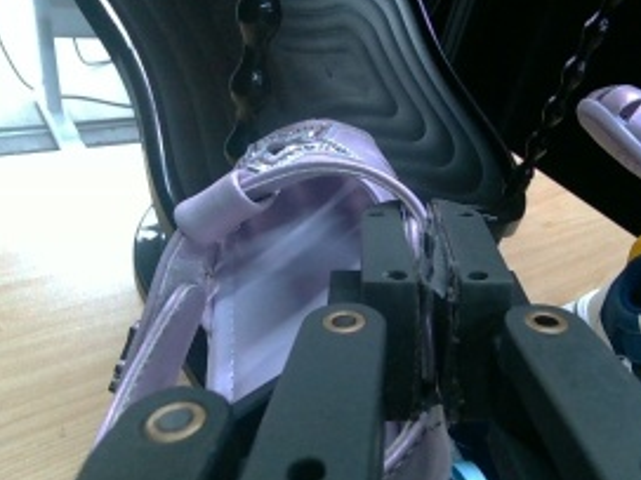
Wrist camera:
Query: Is the camera more than 200 mm away from pixel column 274, row 41?
[a] Yes [b] No
Result: [a] Yes
Query: Is the camera more than 1800 mm away from pixel column 531, row 38?
[a] Yes [b] No
Result: [b] No
Query: Is the camera more than 200 mm away from pixel column 229, row 260?
[a] No [b] Yes
Result: [a] No
